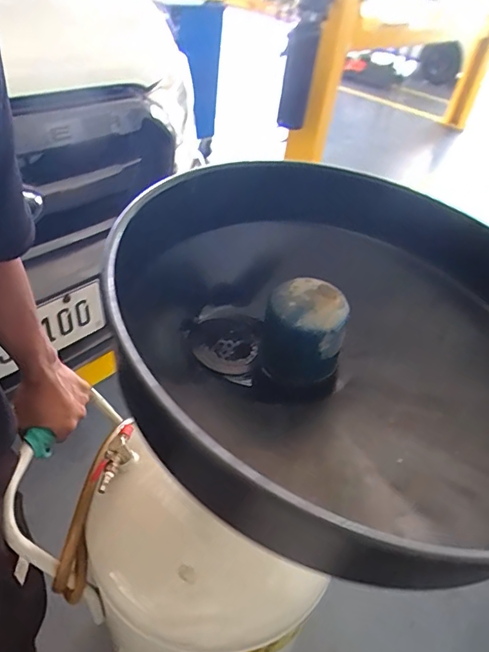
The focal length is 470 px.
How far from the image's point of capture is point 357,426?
0.41 meters

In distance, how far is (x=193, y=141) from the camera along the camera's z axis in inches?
56.70

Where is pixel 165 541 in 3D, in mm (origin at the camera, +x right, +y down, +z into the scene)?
(-120, 328, 707)

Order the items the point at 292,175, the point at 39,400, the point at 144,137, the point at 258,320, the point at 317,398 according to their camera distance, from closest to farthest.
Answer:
1. the point at 317,398
2. the point at 258,320
3. the point at 292,175
4. the point at 39,400
5. the point at 144,137

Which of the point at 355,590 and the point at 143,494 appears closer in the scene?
the point at 143,494

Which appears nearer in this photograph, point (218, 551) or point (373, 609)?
point (218, 551)

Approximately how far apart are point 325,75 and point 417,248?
6.813 ft

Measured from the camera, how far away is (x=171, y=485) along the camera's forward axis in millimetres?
720

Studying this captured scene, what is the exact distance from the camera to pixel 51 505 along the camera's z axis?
1.29 metres

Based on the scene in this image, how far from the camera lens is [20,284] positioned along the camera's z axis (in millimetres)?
545

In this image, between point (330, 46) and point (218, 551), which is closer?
point (218, 551)

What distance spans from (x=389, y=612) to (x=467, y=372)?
877 millimetres

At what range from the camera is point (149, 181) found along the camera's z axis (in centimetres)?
110.6

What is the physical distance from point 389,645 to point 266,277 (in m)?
0.98

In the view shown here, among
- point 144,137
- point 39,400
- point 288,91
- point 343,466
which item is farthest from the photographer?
point 288,91

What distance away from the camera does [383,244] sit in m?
0.56

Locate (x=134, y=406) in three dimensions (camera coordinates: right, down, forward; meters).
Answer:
(-0.075, 0.054, 0.315)

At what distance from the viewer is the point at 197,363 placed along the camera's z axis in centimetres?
46.0

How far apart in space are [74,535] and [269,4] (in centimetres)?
265.6

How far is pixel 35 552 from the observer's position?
0.61 m

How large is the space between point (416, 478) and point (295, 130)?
8.285ft

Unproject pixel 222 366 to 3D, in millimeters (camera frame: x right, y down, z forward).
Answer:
(-22, 40, 466)

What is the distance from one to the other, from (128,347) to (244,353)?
21.7cm
